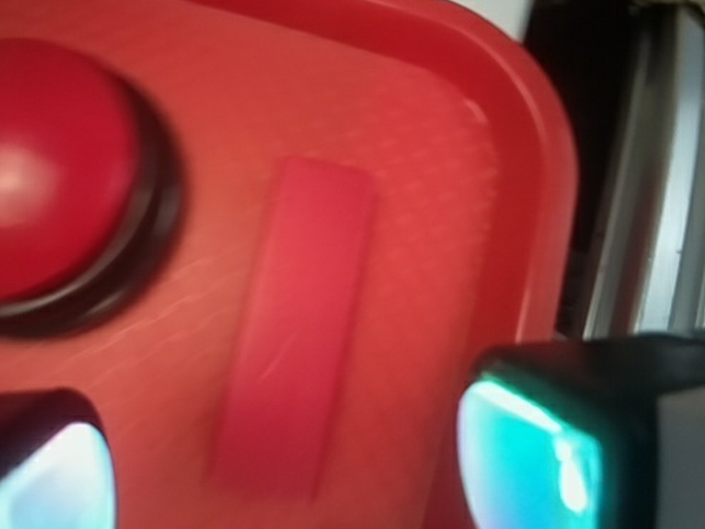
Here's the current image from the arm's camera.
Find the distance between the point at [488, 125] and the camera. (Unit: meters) 0.164 meters
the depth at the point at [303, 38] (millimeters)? 160 millimeters
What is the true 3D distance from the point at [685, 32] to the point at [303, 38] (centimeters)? 12.9 centimeters
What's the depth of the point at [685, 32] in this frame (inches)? 6.2 inches
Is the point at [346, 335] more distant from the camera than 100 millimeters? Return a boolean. True
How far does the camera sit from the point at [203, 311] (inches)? 5.5 inches
